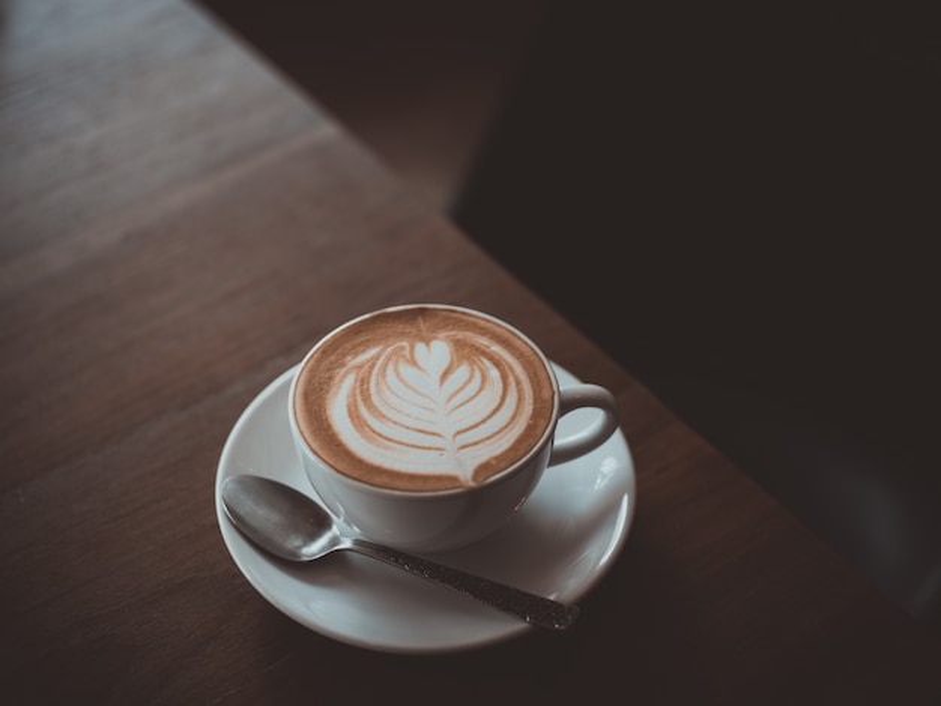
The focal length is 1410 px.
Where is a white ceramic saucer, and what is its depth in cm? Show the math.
Pixel: (408, 601)
Edge pixels: (227, 547), (621, 544)
Span in pixels = √((621 - 227)² + (547 - 544)²) = 394 px
Actual span ≈ 13.9 cm
Distance = focal length · actual span / span in pixels = 1410 · 13.9 / 394 = 49.7 cm
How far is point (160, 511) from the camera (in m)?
0.530
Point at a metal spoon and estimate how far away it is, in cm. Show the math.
Pixel: (322, 535)
Edge pixels: (223, 496), (571, 622)
Span in pixels = √((571 - 223)² + (622 - 496)²) = 370 px
Actual span ≈ 13.1 cm
Distance = focal length · actual span / span in pixels = 1410 · 13.1 / 370 = 49.9 cm
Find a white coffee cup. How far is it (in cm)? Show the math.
Pixel: (433, 424)
Edge pixels: (292, 427), (617, 418)
Span in pixels = √((617 - 292)² + (427 - 418)²) = 325 px
Actual span ≈ 11.5 cm
Distance = focal length · actual span / span in pixels = 1410 · 11.5 / 325 = 49.9 cm
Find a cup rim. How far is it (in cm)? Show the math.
Pixel: (447, 491)
Edge pixels: (287, 410), (558, 410)
Span in pixels = 558 - 287 = 271 px
Actual span ≈ 9.3 cm
Distance = focal length · actual span / span in pixels = 1410 · 9.3 / 271 = 48.4 cm
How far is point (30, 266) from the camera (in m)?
0.632
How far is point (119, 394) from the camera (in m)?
0.574
